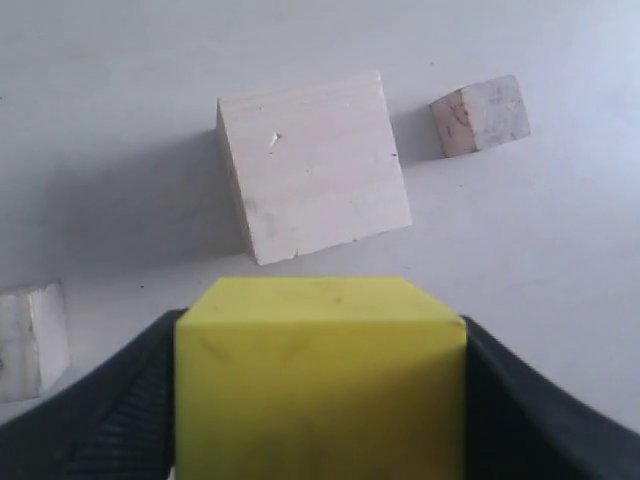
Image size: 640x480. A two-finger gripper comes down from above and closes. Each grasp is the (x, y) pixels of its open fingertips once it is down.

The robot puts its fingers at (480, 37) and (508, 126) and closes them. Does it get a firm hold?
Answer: No

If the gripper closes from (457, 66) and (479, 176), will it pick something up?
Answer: Yes

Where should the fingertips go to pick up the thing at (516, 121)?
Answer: [[452, 63], [487, 177]]

